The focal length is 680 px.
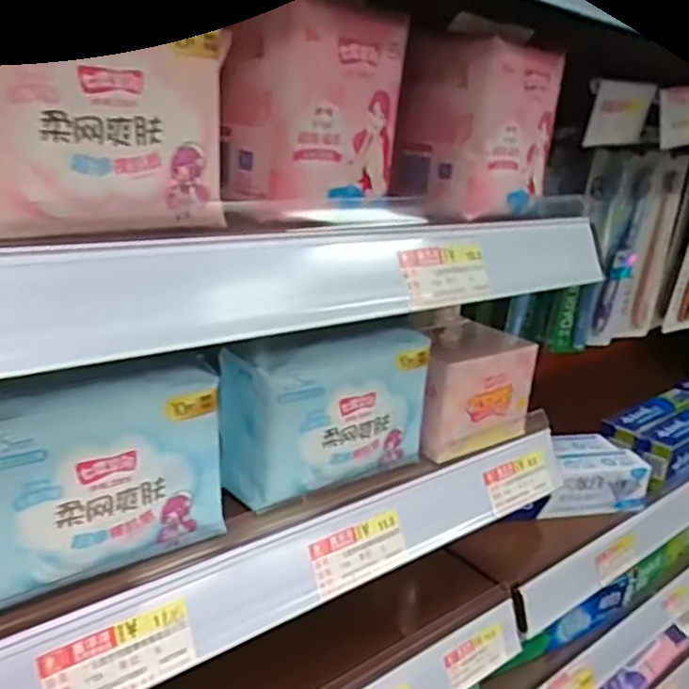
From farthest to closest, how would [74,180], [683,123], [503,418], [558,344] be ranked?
[558,344] → [683,123] → [503,418] → [74,180]

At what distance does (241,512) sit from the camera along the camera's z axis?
0.36 meters

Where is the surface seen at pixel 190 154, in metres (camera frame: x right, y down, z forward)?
(-0.061, -0.076, 0.274)

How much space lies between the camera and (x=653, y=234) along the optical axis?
0.80 metres

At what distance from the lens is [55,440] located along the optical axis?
0.872 feet

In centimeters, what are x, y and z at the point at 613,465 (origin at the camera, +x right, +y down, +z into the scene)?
(26.4, 11.9, 67.2)

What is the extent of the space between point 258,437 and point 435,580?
0.45m

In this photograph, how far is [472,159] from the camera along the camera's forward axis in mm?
393

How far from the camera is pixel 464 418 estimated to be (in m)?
0.43

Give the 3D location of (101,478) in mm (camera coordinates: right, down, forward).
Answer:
(-100, 55, 280)

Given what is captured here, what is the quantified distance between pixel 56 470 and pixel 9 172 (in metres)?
0.11

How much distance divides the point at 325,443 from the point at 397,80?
193mm

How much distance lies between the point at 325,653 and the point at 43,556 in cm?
53.1

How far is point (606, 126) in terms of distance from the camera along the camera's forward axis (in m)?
0.47

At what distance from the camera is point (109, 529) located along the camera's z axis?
0.29 m

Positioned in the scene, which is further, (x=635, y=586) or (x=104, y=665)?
(x=635, y=586)

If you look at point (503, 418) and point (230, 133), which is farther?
point (503, 418)

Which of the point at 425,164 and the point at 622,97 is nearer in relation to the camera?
the point at 425,164

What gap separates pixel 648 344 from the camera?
0.90 meters

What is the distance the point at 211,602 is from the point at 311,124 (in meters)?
0.23

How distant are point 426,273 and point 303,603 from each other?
179mm

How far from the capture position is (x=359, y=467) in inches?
15.28

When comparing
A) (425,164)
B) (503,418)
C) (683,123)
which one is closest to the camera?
(425,164)
